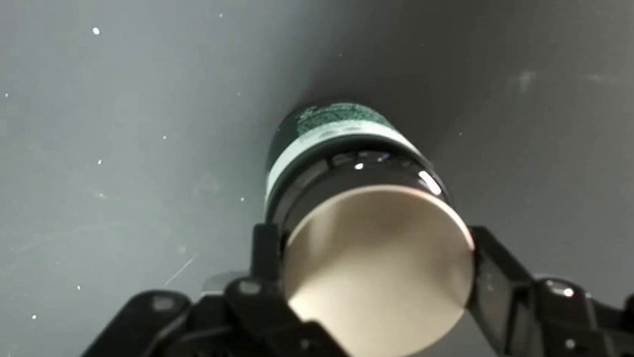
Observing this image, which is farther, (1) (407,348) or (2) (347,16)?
(2) (347,16)

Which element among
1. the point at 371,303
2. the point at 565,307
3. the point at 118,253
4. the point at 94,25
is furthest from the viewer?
the point at 118,253

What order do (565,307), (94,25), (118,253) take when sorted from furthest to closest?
1. (118,253)
2. (94,25)
3. (565,307)

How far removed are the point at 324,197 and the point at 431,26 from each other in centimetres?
13.4

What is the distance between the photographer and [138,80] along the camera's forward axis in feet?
0.818

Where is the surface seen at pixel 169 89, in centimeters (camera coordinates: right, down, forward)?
(-6.8, -4.1, 25.2)

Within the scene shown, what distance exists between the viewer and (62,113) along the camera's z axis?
25.1cm

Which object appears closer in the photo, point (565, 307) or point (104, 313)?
point (565, 307)

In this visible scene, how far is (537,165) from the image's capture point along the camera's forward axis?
278 mm

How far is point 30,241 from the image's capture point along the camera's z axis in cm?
26.9

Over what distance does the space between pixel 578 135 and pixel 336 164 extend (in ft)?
0.520

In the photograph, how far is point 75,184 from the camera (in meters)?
0.262

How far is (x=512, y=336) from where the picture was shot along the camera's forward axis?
135mm

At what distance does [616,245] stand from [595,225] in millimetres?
17

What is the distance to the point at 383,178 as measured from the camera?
15.5 cm

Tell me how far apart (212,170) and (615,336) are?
189 mm

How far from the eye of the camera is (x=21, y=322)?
0.282 metres

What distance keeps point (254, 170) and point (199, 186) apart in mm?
28

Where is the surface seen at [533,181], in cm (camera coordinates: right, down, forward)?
(10.6, 0.2, 28.0)

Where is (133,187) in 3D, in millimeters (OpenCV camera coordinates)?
(-90, 5, 265)

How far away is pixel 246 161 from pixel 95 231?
0.279ft

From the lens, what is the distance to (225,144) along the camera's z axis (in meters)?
0.262

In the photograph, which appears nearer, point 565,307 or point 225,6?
point 565,307
